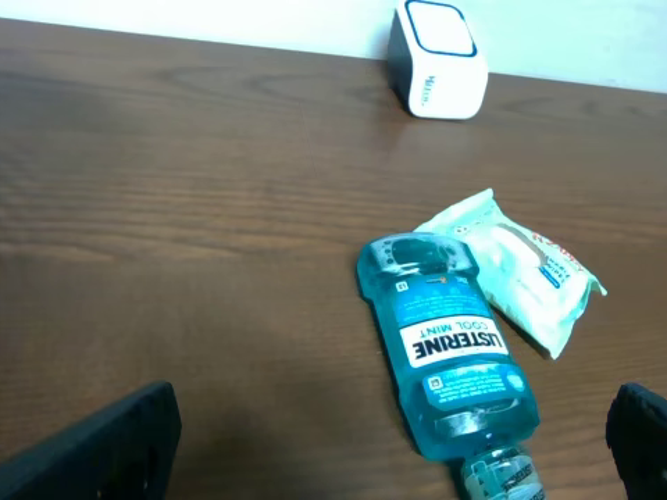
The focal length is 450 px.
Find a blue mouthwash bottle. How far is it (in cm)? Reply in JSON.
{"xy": [463, 388], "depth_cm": 21.5}
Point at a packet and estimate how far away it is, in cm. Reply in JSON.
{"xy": [537, 284], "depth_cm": 28.6}
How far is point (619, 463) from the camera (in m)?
0.093
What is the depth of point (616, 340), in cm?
31.3
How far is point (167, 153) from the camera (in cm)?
35.7
